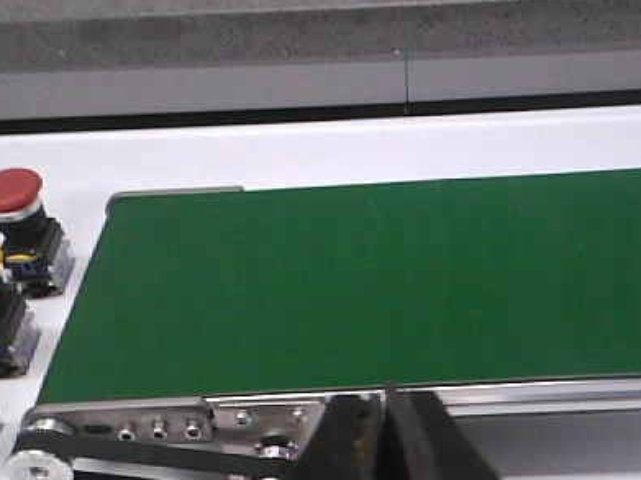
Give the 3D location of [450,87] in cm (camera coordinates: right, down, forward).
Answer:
(10.1, -11.9, 62.5)

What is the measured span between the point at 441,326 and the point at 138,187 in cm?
30.0

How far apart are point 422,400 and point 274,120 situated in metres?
0.564

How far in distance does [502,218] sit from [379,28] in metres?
0.223

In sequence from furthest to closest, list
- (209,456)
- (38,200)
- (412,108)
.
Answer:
(412,108) → (38,200) → (209,456)

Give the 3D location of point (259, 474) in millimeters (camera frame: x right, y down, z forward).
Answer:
(-26, 101, 347)

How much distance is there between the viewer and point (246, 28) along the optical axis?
593 millimetres

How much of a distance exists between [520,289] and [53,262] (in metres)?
0.286

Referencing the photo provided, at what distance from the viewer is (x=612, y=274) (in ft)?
1.254

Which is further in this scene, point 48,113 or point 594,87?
point 48,113

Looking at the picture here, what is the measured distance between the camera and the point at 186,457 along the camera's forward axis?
34.7 centimetres

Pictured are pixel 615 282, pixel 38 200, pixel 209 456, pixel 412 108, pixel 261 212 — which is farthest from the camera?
pixel 412 108

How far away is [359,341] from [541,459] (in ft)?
0.364

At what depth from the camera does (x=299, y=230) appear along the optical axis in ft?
1.419

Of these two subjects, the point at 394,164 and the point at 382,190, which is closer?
the point at 382,190

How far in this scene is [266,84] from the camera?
2.062 ft

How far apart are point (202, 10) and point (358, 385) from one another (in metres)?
0.346

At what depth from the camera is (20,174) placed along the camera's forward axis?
0.486m

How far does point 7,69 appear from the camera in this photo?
0.633 m

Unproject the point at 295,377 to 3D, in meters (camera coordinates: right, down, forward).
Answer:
(-0.011, 0.061, 0.354)

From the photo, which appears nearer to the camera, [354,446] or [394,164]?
[354,446]

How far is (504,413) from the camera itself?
34.9cm

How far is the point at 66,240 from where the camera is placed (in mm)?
527
